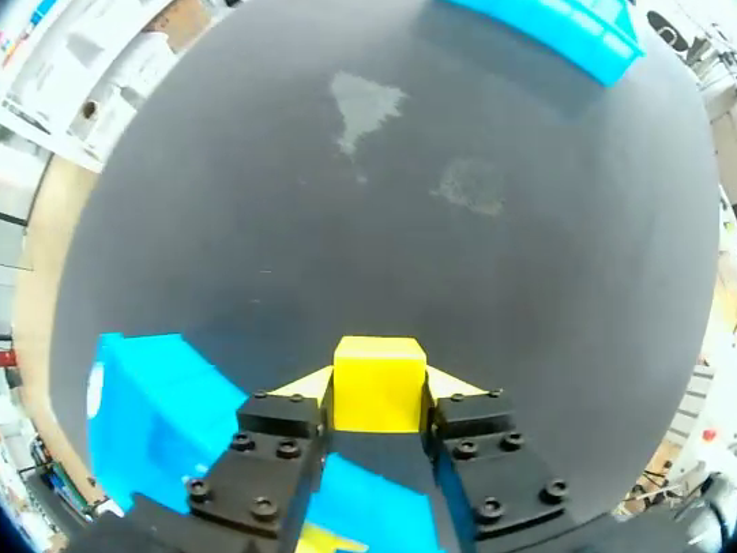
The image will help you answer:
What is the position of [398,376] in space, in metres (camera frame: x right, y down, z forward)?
(0.011, 0.036, 0.099)

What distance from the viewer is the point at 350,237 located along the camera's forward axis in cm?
17.5

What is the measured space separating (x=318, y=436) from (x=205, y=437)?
0.246 ft

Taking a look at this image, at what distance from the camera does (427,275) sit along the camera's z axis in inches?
6.70

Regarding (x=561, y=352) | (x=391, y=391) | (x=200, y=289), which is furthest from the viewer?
(x=200, y=289)

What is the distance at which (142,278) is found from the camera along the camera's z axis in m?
0.187

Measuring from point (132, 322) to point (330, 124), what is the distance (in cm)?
23.2

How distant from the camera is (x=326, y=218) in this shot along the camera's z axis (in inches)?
6.98

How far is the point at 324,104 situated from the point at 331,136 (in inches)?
1.25

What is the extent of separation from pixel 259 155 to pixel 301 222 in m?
0.064

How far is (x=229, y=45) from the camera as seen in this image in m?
0.199

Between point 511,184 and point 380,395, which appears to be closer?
point 380,395

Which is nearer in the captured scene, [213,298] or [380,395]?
[380,395]

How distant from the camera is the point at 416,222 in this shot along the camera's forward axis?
0.173 meters

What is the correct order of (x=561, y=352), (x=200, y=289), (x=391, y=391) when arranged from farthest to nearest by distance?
(x=200, y=289) > (x=561, y=352) > (x=391, y=391)

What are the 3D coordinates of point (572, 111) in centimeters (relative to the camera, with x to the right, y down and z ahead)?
(17.6, -14.1, 17.0)

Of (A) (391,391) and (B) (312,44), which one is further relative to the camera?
(B) (312,44)

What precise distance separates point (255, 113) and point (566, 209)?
0.247 m

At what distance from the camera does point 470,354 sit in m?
0.165

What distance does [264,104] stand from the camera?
0.188m

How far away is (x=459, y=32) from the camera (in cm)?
18.2

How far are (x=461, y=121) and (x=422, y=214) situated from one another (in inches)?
3.08

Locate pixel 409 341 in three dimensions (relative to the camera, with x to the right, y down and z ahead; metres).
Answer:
(0.017, 0.027, 0.118)
